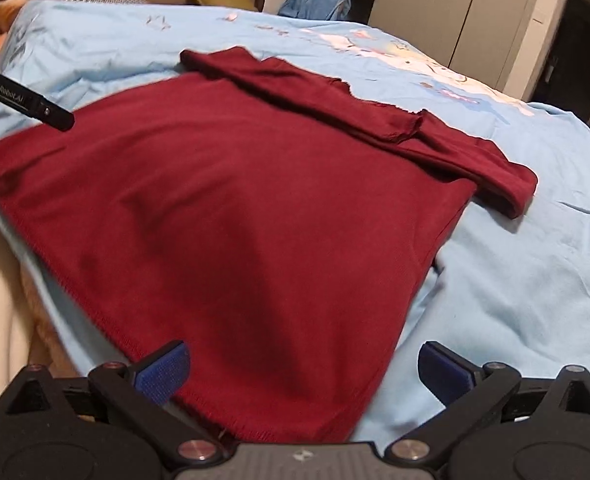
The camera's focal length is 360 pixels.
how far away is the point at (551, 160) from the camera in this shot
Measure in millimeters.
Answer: 580 mm
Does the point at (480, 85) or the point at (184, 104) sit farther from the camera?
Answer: The point at (480, 85)
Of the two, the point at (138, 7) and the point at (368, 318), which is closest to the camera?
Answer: The point at (368, 318)
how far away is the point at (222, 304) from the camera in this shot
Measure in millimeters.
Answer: 191 mm
